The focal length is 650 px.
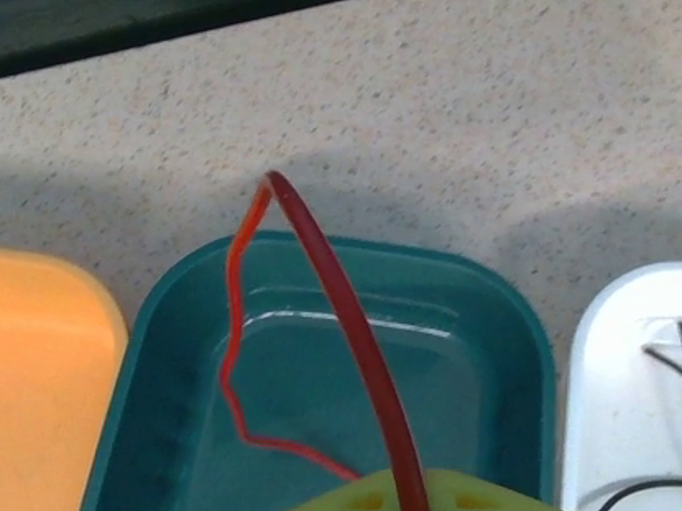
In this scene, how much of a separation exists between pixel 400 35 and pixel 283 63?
0.072 m

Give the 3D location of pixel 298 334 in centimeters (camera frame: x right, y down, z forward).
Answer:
(-2.0, 3.8, 31.5)

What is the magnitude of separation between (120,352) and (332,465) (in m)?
0.105

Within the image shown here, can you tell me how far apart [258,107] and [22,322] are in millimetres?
165

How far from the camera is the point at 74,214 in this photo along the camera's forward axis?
1.165ft

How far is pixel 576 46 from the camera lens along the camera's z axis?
1.240ft

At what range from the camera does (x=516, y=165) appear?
0.349 metres

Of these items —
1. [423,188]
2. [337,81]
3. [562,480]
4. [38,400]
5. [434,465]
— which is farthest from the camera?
[337,81]

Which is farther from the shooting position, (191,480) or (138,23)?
(138,23)

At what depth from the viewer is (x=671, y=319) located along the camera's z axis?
11.29 inches

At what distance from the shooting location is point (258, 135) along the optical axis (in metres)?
0.367

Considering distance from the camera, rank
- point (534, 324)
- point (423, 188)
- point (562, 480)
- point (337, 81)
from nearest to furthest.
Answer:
point (562, 480)
point (534, 324)
point (423, 188)
point (337, 81)

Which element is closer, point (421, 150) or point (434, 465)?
point (434, 465)

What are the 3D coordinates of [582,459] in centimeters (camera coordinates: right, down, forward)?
(11.2, 9.5, 28.6)

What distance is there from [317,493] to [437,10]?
11.32 inches

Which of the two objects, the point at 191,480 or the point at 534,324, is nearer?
the point at 534,324

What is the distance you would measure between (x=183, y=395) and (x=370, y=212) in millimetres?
132

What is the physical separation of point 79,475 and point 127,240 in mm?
117

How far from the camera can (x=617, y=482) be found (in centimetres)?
28.0

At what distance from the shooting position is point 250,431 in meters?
0.299

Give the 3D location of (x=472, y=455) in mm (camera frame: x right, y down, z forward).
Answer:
(60, 92, 288)

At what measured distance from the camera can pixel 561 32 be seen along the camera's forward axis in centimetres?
38.3

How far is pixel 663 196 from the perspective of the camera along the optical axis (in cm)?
33.6
